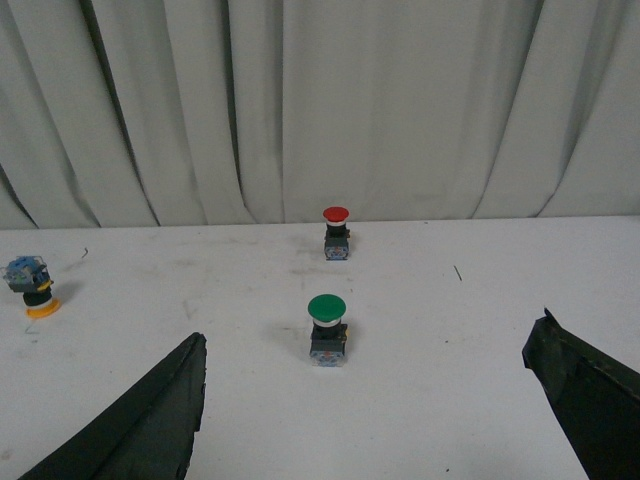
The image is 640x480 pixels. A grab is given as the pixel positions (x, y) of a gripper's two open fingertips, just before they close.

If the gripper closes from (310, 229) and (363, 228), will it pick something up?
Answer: Yes

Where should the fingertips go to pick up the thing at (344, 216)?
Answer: [[317, 231], [355, 230]]

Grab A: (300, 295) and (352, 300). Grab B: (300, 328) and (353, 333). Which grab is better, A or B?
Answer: B

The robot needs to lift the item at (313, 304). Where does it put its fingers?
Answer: [[299, 326], [356, 329]]

